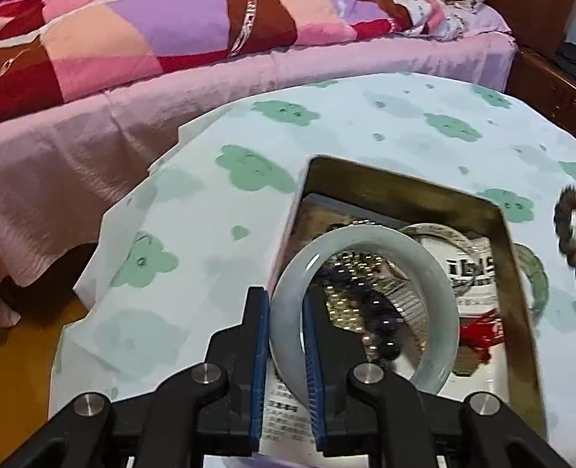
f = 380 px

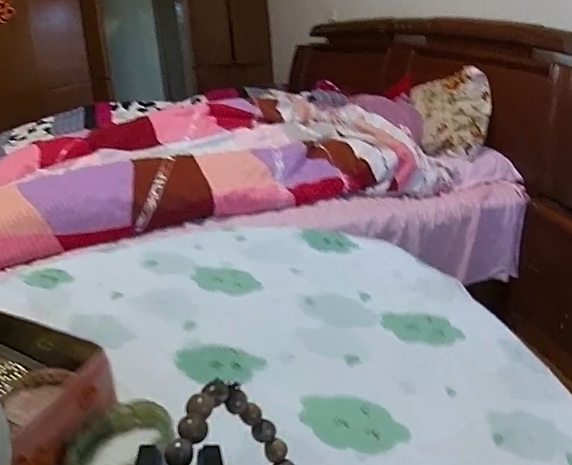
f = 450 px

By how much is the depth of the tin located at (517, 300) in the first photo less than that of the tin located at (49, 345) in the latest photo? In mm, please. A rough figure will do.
76 mm
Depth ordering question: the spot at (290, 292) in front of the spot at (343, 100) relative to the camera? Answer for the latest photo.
yes
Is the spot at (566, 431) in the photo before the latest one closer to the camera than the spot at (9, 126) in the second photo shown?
yes
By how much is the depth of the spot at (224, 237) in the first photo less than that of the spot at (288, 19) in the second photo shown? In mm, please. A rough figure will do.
2950 mm
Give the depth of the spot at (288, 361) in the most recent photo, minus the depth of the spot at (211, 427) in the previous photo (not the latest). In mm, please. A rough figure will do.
243 mm
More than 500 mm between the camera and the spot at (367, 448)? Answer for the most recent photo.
no
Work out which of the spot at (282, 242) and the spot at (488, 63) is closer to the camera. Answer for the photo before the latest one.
the spot at (282, 242)
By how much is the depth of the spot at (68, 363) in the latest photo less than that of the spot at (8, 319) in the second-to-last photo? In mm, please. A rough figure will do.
467 mm
